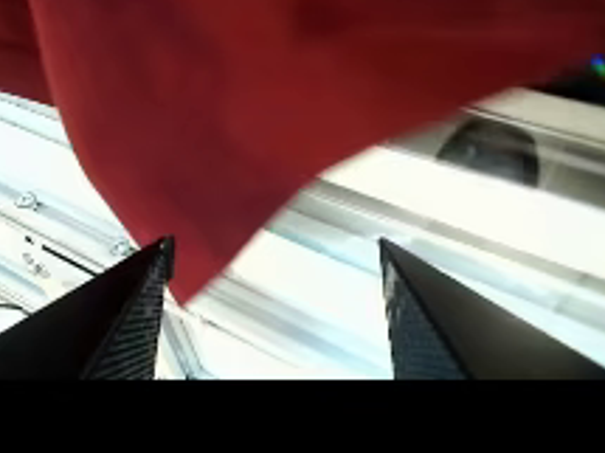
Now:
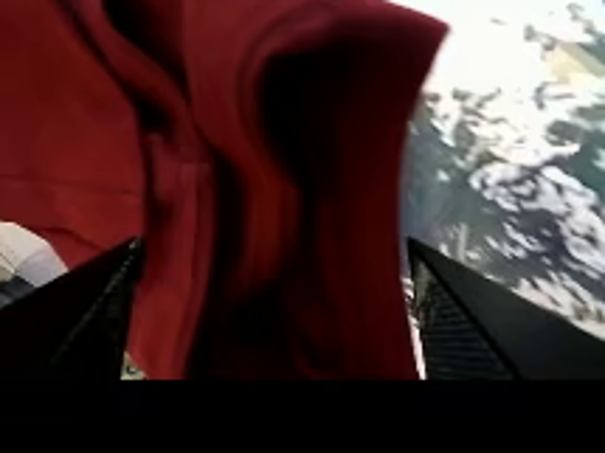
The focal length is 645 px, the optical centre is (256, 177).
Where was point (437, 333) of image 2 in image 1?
on the gripper
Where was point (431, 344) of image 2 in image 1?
on the gripper
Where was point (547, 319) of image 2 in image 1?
on the gripper
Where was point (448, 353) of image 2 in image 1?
on the gripper
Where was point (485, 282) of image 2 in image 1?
on the gripper
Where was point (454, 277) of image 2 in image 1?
on the gripper
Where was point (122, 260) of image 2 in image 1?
on the gripper
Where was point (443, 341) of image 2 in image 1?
on the gripper
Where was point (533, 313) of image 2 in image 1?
on the gripper
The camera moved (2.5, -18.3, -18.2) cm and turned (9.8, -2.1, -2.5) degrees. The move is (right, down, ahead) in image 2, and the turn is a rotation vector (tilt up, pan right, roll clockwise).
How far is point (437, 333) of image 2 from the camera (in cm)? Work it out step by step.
Same point in image 1: it moves with the camera, so can't triangulate
Depth by eye ≈ 14.5 cm
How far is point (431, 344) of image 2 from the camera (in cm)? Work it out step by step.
Same point in image 1: it moves with the camera, so can't triangulate
Depth by eye ≈ 14.9 cm
